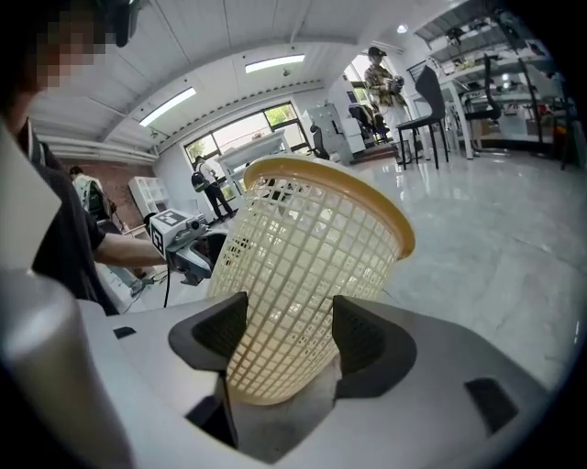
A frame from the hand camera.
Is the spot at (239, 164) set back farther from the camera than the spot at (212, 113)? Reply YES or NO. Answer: NO.
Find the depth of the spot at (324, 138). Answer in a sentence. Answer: The spot at (324, 138) is at a depth of 340 centimeters.
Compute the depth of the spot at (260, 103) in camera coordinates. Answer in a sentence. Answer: Judging by eye, the spot at (260, 103) is 316 centimeters from the camera.
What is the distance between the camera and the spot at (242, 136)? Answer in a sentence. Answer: Seen from the camera, the spot at (242, 136) lies at a depth of 360 centimeters.
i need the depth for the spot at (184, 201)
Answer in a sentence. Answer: The spot at (184, 201) sits 348 centimeters from the camera.
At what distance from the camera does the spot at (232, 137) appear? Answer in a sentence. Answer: The camera depth at the spot at (232, 137) is 354 centimeters.
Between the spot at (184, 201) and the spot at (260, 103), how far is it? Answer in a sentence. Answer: As the crow flies, the spot at (260, 103) to the spot at (184, 201) is 364 centimeters.
